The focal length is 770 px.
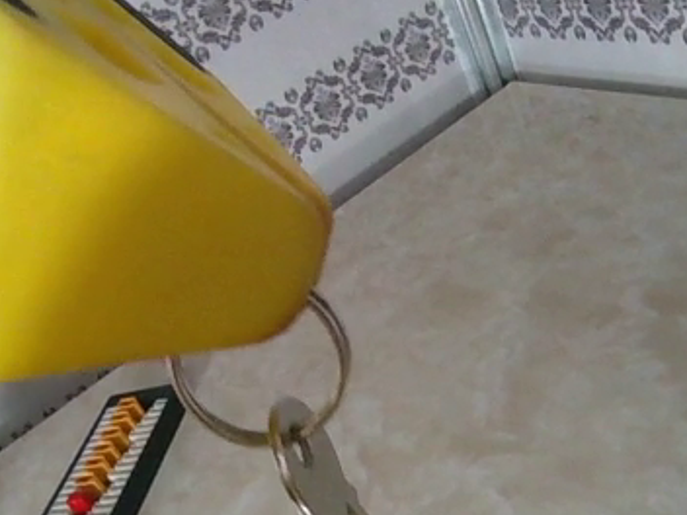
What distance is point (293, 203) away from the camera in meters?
0.08

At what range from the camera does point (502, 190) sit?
63.6cm

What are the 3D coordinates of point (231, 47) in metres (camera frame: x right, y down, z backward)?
(-0.103, -0.193, -0.711)

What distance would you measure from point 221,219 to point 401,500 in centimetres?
36.9

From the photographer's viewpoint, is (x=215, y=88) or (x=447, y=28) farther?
(x=447, y=28)

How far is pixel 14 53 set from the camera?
2.38 inches

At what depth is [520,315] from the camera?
19.69 inches

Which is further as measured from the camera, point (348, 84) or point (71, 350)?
point (348, 84)

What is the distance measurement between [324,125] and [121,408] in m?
0.36

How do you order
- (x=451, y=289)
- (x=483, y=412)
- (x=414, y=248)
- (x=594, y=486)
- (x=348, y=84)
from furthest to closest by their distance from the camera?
(x=348, y=84) > (x=414, y=248) > (x=451, y=289) > (x=483, y=412) > (x=594, y=486)

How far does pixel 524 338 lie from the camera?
1.572 ft

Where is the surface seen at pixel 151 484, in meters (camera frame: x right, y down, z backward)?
(-0.130, 0.154, -0.512)

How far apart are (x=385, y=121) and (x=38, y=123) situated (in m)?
0.76

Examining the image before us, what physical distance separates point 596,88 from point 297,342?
1.221ft

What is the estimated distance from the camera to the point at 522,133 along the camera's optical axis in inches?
27.61

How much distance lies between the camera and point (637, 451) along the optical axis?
0.38m

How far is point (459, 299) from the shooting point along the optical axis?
0.54 m

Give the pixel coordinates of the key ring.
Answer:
[260,381]
